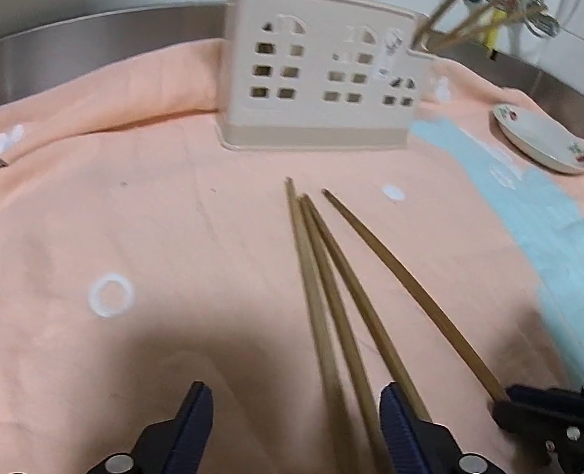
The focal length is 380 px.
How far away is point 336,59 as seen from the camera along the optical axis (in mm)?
284

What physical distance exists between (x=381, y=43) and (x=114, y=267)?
0.867 feet

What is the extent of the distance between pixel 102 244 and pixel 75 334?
6.5 cm

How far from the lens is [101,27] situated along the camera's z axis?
0.280 meters

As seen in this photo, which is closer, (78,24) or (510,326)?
(510,326)

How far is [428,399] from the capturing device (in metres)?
0.167

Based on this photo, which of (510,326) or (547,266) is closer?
(510,326)

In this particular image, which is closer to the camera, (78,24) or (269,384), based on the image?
(269,384)

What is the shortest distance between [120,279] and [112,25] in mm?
252

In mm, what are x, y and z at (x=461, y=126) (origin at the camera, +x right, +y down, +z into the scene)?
(236, -163, 480)

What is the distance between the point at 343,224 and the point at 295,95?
4.74 inches

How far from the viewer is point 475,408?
0.540 feet

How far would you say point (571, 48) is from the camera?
51.2 centimetres

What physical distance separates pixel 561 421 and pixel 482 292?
11.5 cm

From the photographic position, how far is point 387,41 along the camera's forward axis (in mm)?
282

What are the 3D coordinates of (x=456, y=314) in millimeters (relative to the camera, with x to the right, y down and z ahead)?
(101, 45, 213)

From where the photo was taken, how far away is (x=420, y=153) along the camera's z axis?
14.86 inches

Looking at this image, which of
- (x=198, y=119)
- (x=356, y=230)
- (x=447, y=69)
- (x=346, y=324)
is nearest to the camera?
(x=346, y=324)

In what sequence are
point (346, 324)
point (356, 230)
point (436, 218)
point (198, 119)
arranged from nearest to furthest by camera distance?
point (346, 324), point (356, 230), point (436, 218), point (198, 119)

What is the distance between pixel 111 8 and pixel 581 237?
0.536 metres

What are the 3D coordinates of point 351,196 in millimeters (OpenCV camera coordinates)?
(45, -32, 289)

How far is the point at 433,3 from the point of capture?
43.6 cm

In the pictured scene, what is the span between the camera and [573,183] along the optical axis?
42.4cm
